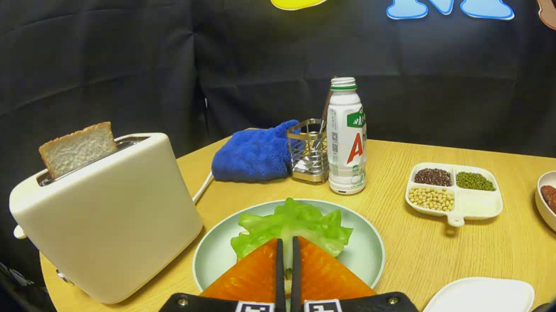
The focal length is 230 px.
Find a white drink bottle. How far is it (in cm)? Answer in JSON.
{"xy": [346, 143], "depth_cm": 33.9}
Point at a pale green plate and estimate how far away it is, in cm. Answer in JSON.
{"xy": [369, 254], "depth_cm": 21.3}
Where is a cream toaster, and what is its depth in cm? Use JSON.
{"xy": [112, 217], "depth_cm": 17.0}
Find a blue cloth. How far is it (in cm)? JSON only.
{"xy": [255, 155], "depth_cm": 46.4}
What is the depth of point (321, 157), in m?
0.41
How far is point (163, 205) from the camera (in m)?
0.23
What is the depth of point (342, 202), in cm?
35.7
